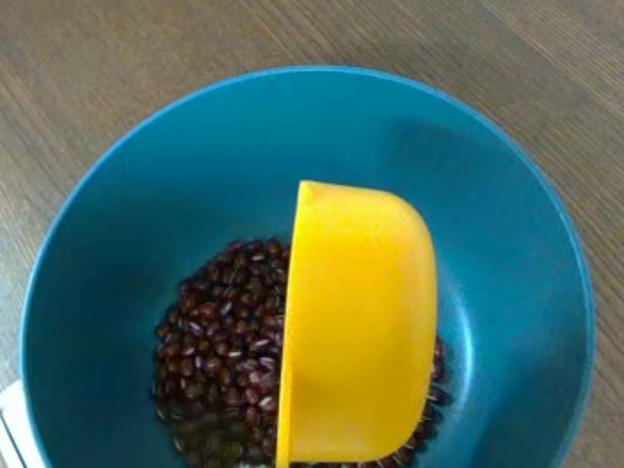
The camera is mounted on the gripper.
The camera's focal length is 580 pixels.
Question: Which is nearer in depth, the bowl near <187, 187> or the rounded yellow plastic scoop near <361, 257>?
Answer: The rounded yellow plastic scoop.

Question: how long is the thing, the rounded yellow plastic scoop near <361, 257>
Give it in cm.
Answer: 5.3 centimeters.

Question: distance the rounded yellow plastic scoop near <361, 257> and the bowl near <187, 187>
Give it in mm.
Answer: 137 millimeters.

